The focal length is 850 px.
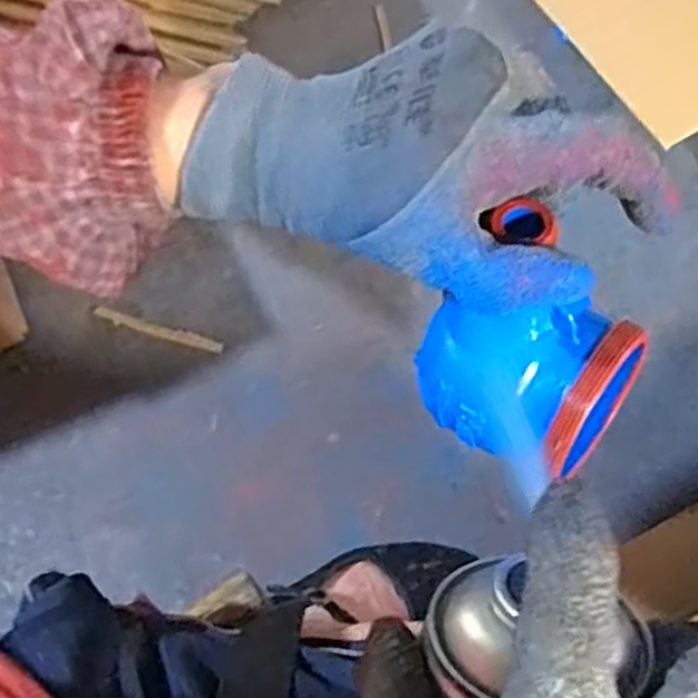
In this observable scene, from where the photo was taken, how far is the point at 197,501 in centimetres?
81.6

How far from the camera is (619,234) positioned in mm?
844

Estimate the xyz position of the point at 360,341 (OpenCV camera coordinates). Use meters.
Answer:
(0.014, -0.006, 0.842)

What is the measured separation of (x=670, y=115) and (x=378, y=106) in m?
0.598

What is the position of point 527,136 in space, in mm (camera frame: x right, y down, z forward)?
(56, -66, 266)

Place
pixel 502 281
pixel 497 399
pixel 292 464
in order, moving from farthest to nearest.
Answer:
pixel 292 464, pixel 497 399, pixel 502 281

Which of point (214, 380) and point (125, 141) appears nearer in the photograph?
point (125, 141)

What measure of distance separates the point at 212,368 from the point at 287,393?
0.258ft

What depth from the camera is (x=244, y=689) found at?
1.300ft

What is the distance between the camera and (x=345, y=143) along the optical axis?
290mm

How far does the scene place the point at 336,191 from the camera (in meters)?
0.295

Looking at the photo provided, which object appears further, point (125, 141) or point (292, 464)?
point (292, 464)

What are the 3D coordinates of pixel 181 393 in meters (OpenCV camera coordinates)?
(-0.157, 0.044, 0.845)

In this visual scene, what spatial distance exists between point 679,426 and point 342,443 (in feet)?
1.043

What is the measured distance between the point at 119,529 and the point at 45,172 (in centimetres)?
57.8

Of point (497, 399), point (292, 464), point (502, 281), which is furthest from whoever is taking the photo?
point (292, 464)

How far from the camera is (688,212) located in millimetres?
851

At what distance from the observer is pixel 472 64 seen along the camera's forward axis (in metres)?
0.279

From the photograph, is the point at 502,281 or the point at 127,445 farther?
the point at 127,445

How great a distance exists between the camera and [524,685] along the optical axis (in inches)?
7.17

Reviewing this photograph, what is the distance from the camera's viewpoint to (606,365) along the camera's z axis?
327 mm

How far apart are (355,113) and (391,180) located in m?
0.027

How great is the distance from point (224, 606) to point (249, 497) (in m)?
0.279
